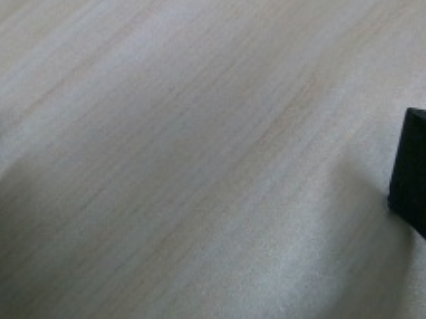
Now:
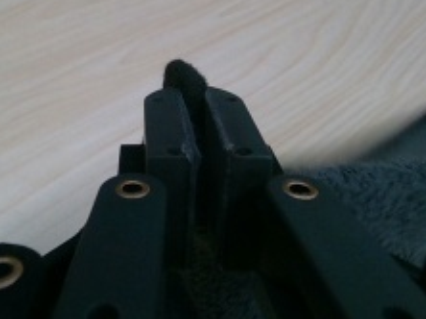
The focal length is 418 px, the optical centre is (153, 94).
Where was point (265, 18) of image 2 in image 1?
out of view
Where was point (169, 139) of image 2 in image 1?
on the gripper
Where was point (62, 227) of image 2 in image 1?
out of view
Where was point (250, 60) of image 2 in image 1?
out of view
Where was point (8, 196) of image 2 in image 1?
out of view
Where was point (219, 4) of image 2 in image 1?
out of view
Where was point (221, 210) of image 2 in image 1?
on the gripper
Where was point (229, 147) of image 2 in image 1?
on the gripper
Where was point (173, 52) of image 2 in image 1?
out of view
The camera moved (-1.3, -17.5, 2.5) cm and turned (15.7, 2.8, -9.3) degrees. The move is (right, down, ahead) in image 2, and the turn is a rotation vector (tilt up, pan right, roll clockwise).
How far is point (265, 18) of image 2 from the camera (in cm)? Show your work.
Same point in image 1: out of view, so can't triangulate
Depth by eye: about 33.9 cm
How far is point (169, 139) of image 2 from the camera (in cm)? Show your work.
Same point in image 1: it moves with the camera, so can't triangulate
Depth by eye: about 8.6 cm
